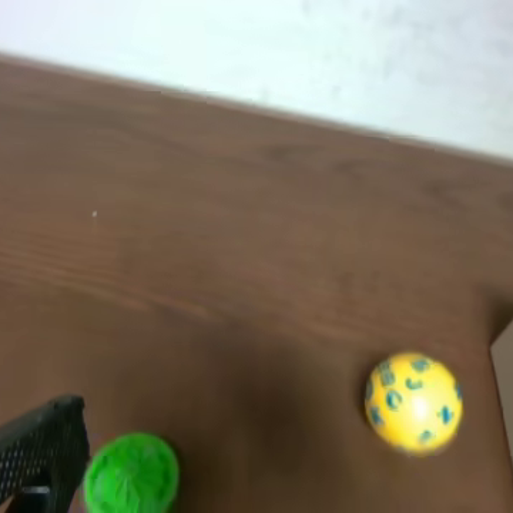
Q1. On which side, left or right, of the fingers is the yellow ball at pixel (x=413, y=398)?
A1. Right.

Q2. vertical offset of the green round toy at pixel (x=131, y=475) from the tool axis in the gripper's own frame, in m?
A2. Down by 0.158 m.

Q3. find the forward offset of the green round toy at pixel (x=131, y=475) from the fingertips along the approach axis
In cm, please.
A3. 11.2 cm.

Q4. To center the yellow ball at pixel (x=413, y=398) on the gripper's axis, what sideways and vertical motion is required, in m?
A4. Right by 0.072 m, down by 0.138 m.

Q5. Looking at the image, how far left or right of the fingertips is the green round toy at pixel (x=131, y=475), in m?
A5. Left by 0.098 m.

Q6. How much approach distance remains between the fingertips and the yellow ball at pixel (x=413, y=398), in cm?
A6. 15.4 cm.

